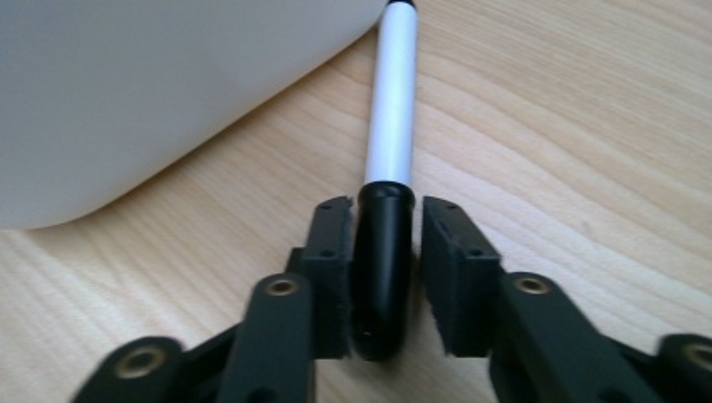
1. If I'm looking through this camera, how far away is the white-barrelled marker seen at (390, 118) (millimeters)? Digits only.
99
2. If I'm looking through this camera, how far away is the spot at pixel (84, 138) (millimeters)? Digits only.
84
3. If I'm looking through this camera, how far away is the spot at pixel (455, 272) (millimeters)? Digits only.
68
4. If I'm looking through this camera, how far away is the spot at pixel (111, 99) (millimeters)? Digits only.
82
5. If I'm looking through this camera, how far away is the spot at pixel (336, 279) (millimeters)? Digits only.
68
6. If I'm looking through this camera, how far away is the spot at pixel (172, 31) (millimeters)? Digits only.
80
